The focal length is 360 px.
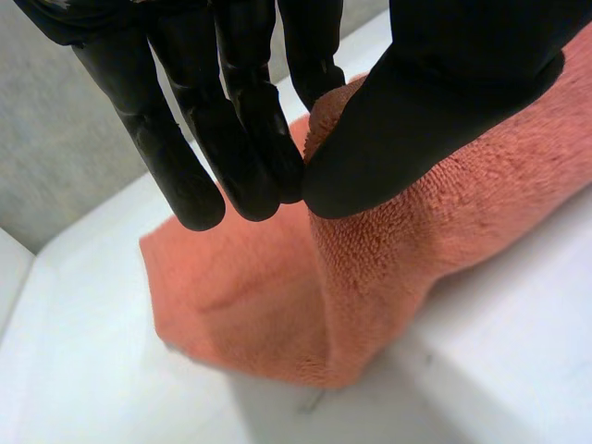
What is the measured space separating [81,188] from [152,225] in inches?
10.62

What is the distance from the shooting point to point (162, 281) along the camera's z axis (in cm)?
30.4

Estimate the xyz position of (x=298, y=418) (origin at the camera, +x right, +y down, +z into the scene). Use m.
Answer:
(0.001, 0.085, 0.159)

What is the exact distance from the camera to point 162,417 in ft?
0.652

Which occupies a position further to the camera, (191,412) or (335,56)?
(335,56)

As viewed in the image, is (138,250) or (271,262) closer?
(271,262)

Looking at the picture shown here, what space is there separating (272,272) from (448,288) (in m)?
0.113

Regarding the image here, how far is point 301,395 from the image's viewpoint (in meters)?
0.167

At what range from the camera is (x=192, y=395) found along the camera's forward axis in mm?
199

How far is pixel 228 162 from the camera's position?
0.121 m

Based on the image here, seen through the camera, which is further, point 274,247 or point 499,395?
point 274,247

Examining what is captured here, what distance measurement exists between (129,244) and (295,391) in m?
0.318

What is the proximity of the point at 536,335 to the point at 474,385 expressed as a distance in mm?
31

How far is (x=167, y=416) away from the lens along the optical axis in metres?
0.196

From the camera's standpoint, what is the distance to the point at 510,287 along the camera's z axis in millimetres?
158

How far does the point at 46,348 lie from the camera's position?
32.7cm

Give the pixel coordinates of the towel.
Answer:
(388, 240)

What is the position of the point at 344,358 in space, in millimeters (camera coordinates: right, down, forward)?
(20, 56, 153)
